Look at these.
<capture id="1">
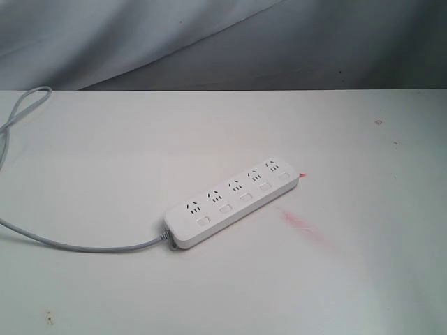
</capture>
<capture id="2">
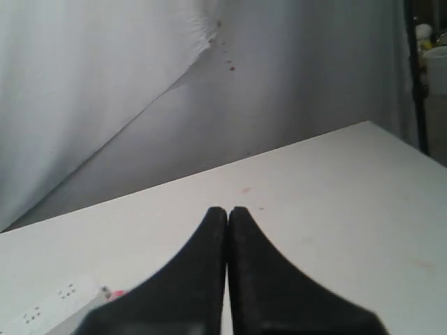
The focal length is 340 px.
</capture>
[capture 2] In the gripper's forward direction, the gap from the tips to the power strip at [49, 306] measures twenty-three centimetres.
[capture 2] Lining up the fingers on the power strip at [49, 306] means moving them twenty-one centimetres left and twenty-five centimetres down.
